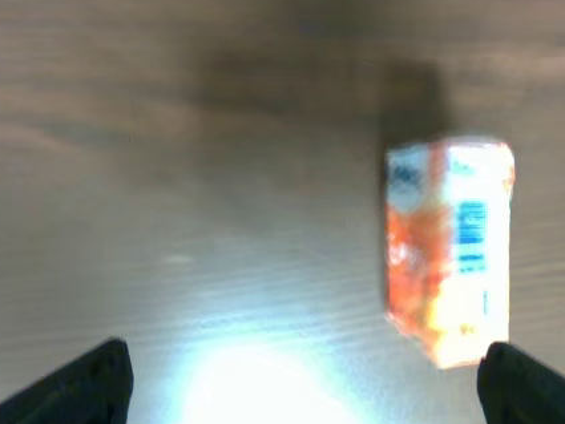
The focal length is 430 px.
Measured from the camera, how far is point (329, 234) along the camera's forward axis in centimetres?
17.4

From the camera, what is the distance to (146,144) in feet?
0.550

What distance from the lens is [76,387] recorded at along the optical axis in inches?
3.14

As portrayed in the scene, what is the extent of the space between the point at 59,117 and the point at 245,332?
0.359 feet

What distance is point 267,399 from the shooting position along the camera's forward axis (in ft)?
0.584

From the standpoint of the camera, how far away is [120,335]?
6.84 inches

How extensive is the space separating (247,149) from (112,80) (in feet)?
0.186

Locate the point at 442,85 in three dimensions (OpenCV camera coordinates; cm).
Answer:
(6.4, -5.1, 16.9)

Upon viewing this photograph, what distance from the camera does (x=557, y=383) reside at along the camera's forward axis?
0.228 feet

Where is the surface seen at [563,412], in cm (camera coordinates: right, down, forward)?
(4.3, 3.1, 6.4)

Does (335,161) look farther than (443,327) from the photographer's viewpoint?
Yes

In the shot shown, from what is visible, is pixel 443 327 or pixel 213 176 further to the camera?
pixel 213 176

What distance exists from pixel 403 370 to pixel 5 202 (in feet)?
0.562

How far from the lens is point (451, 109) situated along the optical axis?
0.559 ft

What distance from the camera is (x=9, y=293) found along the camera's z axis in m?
0.170

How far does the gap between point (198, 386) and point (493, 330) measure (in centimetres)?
11.5

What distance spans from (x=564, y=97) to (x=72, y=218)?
0.203m

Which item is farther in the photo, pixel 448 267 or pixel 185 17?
pixel 185 17

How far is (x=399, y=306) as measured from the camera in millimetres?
161

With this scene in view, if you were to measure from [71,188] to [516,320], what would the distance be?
0.623 ft

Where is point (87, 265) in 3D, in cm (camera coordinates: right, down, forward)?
(-7.6, 2.1, 17.1)
